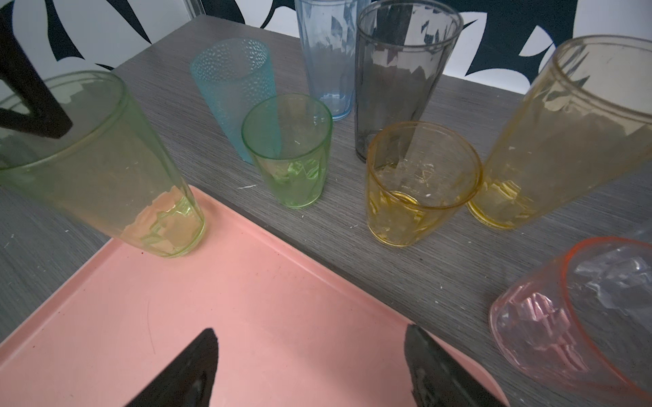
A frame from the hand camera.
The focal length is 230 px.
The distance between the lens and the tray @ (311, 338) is 199 mm.
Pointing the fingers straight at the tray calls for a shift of 1 mm right and 99 mm down.
